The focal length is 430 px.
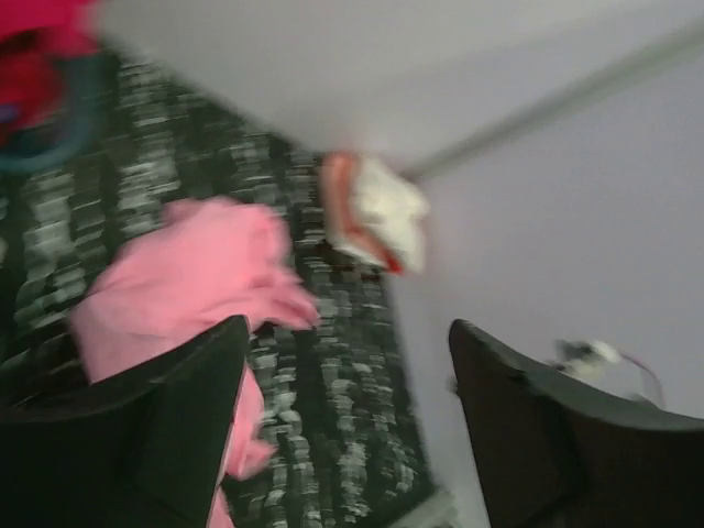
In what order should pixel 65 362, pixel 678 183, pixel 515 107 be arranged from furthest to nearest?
1. pixel 515 107
2. pixel 678 183
3. pixel 65 362

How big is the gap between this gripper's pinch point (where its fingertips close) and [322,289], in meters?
0.595

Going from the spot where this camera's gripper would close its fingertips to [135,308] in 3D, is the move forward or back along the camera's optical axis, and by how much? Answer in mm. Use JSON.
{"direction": "forward", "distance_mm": 309}

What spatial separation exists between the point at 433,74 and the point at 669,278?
0.563m

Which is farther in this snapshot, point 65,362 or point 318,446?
point 318,446

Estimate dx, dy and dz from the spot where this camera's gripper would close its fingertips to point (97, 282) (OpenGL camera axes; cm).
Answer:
(-26.2, 0.5, -28.8)

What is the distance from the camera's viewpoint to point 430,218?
106.7 centimetres

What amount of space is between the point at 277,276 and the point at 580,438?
23.45 inches

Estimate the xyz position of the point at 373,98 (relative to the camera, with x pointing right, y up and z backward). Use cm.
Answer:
(3.7, 32.0, -80.6)

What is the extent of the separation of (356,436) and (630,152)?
2.476 feet

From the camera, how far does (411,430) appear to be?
2.785 feet

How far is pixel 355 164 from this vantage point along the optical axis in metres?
0.917

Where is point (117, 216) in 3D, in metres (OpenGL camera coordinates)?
(-0.264, 0.058, -0.475)

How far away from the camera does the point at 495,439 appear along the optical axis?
10.4cm

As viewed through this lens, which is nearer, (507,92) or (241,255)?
(241,255)

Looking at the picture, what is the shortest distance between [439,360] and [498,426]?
917 millimetres

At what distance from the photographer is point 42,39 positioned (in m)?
0.399

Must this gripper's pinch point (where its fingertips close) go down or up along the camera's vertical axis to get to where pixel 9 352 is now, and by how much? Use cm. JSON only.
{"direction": "down", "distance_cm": 5.3}

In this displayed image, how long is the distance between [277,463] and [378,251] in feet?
1.629

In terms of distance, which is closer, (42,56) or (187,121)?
(42,56)

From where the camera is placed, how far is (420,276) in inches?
41.43

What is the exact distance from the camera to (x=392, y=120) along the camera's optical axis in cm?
88.3

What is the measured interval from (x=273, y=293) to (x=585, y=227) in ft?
2.116

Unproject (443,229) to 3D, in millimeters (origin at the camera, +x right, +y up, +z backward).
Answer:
(219, 94, -1043)

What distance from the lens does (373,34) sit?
658mm

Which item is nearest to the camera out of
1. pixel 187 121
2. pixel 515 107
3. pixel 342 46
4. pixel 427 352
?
pixel 187 121

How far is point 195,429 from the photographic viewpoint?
10.1 centimetres
